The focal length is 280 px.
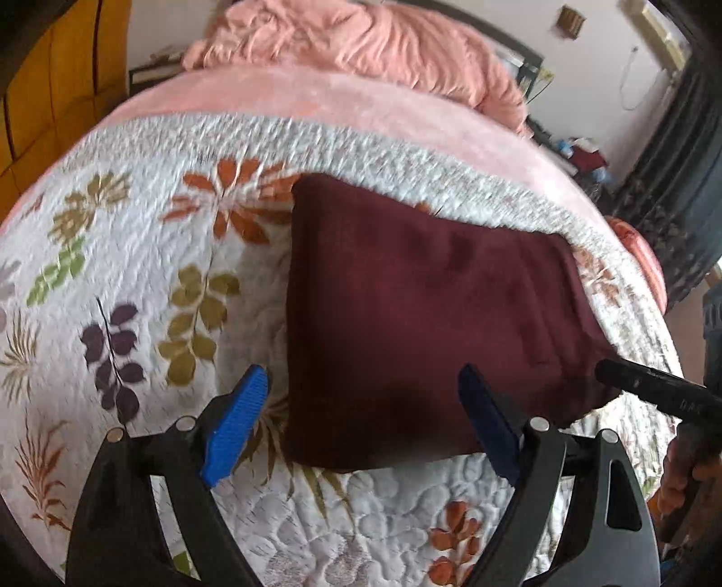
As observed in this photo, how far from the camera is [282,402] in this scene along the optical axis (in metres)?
0.159

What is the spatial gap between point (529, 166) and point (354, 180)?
67.7 cm

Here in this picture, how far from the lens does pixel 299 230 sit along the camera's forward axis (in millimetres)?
181

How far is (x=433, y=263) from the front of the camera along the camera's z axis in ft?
0.602

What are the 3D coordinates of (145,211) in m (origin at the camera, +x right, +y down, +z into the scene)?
(-0.219, -0.086, 0.206)

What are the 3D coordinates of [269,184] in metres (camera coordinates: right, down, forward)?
(-0.101, -0.121, 0.272)

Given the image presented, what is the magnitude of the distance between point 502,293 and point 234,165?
31.3cm

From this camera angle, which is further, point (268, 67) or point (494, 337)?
point (268, 67)

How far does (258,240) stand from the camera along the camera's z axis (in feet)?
0.734

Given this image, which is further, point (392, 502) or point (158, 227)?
point (158, 227)

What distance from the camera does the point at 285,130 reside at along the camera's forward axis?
1.174ft

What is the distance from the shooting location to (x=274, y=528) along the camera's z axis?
0.112 metres

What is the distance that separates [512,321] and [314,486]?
0.560 feet

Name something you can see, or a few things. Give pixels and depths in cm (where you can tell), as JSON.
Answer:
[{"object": "pink sheet", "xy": [315, 108], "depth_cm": 46.1}, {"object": "crumpled pink blanket", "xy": [361, 40]}, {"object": "white floral quilt", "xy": [135, 270], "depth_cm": 17.2}, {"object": "maroon pants", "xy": [429, 316]}]

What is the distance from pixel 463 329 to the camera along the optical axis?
0.160m

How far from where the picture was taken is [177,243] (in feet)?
0.651

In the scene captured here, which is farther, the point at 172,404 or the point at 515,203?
the point at 515,203

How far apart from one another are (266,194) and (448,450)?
10.70 inches
